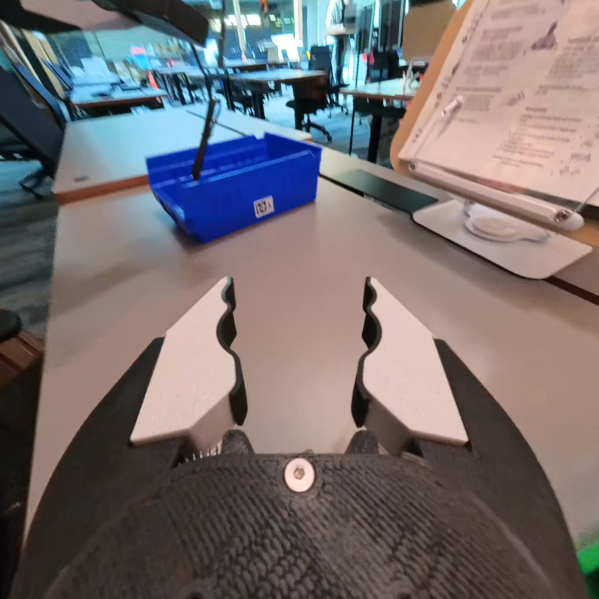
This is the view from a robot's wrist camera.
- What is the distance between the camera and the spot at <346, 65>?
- 4550 mm
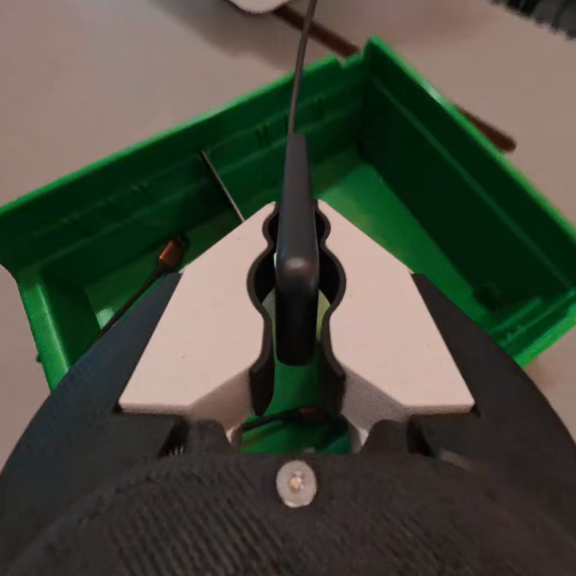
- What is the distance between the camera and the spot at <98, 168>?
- 201 mm
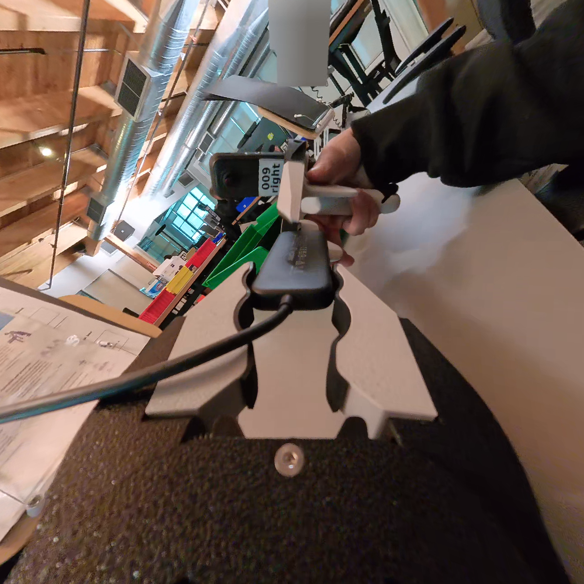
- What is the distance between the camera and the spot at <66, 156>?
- 3302 mm
